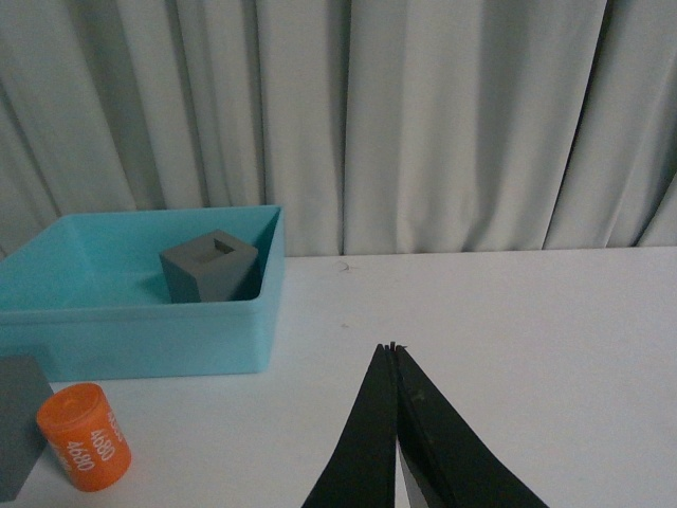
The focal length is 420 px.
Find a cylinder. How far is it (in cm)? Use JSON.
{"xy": [86, 436], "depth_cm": 32.3}
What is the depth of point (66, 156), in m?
0.582
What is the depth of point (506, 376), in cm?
45.3
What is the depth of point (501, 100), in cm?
55.2
